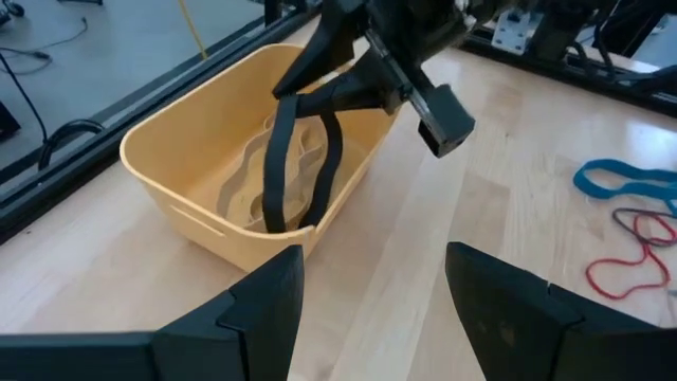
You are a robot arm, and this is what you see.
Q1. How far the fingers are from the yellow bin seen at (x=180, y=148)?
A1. About 21.7 cm

